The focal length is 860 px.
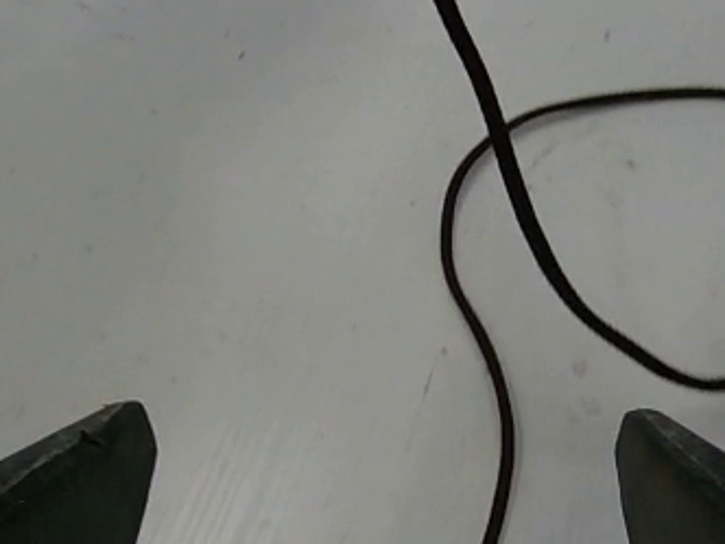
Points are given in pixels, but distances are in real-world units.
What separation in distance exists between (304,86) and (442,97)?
66 mm

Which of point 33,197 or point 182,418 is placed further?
point 33,197

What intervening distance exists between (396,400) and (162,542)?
0.090m

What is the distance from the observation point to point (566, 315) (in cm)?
30.5

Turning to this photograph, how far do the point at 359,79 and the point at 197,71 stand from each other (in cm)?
8.2

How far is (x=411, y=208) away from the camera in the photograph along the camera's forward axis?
349 millimetres

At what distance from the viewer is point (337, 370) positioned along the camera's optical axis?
306 mm

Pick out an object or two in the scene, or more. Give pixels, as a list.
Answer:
- cable (503, 400)

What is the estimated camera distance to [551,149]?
0.358m

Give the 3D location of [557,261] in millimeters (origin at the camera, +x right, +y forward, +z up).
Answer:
(74, 321, 4)

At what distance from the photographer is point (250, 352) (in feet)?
1.039

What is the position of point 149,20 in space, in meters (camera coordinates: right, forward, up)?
(-0.110, 0.460, 0.130)

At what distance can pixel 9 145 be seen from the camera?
0.412 metres

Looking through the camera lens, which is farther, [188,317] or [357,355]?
[188,317]

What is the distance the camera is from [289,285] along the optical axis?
0.334m

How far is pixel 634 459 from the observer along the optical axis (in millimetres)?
136

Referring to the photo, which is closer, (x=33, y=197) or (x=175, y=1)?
(x=33, y=197)

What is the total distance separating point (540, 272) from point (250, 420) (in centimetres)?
12.0
